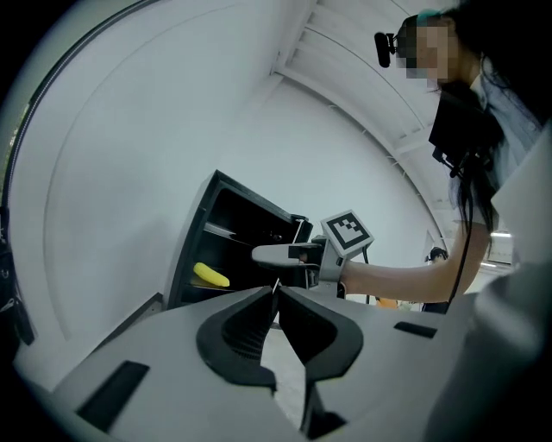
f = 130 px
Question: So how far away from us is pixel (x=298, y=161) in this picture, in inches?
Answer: That's 47.2 in.

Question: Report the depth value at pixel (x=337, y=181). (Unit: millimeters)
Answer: Depth: 1311 mm.

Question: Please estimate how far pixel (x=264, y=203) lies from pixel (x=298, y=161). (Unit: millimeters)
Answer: Looks like 962 mm.

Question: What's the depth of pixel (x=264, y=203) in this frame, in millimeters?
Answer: Roughly 428 mm.

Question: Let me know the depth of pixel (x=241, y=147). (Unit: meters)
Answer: The camera is 1.053 m from pixel (x=241, y=147).

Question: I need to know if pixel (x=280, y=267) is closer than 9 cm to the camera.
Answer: no

